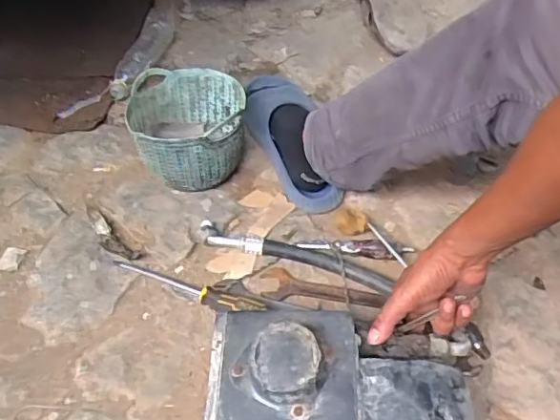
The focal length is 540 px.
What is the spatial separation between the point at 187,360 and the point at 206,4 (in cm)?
77.7

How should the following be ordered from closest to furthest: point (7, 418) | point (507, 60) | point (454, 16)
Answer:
point (507, 60), point (7, 418), point (454, 16)

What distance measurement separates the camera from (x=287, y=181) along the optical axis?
0.862 m

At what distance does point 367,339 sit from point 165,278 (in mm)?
326

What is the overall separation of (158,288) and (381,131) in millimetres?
378

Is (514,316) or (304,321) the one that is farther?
(514,316)

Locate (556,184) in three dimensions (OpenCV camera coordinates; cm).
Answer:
(21.5, -2.0, 42.0)

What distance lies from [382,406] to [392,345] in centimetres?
7.3

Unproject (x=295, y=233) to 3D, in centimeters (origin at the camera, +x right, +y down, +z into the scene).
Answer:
(2.3, 3.6, 82.8)

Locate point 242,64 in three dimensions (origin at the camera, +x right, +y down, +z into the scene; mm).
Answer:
(-73, -287, 1067)

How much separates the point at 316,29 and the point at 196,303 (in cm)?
65.9

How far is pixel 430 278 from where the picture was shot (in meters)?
0.551

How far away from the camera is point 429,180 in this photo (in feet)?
2.917

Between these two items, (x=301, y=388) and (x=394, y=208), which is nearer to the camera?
(x=301, y=388)

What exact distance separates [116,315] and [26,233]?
0.213 meters

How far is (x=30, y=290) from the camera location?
773 mm

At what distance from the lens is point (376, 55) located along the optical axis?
1.086 meters

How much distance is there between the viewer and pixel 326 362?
0.521m

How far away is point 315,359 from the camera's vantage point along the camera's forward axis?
490 mm

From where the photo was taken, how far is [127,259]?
794 mm

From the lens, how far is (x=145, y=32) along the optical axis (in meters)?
1.098

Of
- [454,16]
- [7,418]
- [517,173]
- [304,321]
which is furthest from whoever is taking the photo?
[454,16]

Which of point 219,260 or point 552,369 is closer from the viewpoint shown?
point 552,369
